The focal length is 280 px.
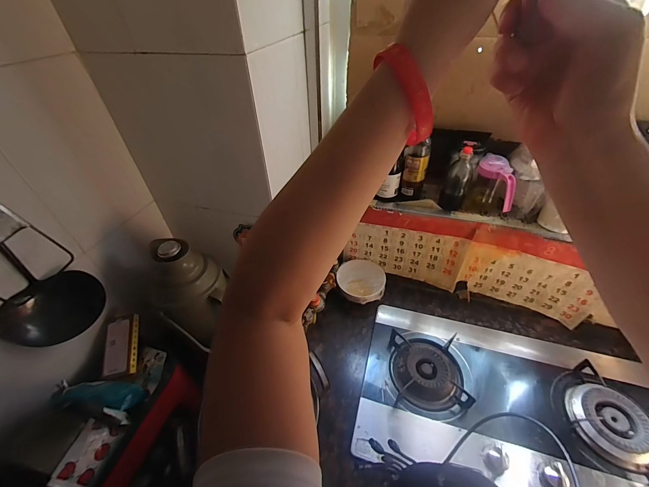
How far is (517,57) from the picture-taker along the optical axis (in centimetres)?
19.2

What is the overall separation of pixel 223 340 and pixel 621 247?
299mm

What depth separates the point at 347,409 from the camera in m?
0.654

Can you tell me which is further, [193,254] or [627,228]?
[193,254]

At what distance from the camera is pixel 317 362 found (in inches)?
23.12

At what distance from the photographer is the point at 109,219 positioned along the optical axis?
1.820ft

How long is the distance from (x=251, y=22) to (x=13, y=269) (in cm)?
48.4

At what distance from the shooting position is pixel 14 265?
39.8cm

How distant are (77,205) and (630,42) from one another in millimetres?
687

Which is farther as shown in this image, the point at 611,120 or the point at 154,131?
the point at 154,131

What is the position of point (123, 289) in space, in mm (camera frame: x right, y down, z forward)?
(-417, 96, 586)

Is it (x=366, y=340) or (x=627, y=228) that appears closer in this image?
(x=627, y=228)

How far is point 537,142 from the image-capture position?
20.5 centimetres

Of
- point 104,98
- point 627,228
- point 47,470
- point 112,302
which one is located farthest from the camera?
point 112,302

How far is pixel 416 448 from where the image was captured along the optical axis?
0.594 meters

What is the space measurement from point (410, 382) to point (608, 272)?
1.791ft

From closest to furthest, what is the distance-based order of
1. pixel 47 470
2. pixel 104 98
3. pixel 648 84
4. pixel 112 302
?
pixel 47 470 → pixel 104 98 → pixel 112 302 → pixel 648 84

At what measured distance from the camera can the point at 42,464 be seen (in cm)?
39.9

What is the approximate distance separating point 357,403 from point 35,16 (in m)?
0.894

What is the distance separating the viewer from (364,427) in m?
0.625

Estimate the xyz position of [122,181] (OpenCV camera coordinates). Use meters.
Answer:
(-0.413, -0.126, 0.576)

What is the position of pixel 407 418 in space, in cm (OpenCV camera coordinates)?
(18.8, 39.7, 64.0)

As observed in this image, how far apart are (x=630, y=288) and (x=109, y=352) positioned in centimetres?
72.6
